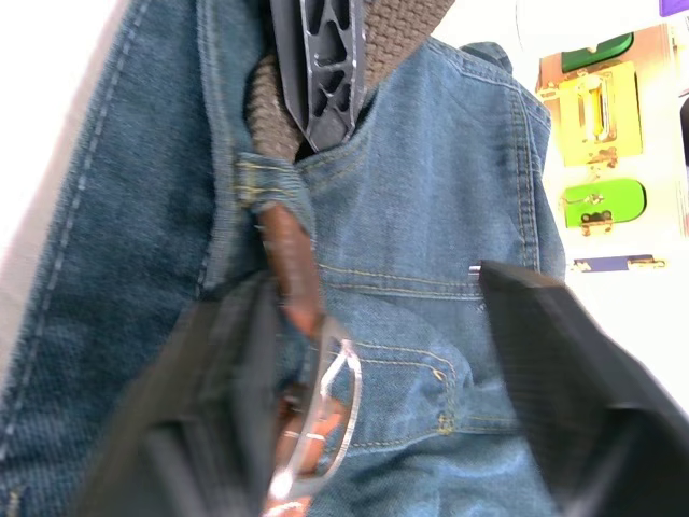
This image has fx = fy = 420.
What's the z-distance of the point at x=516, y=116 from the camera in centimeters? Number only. 27.8
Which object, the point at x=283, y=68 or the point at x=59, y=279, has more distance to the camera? point at x=283, y=68
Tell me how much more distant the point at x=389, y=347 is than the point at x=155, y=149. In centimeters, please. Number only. 7.0
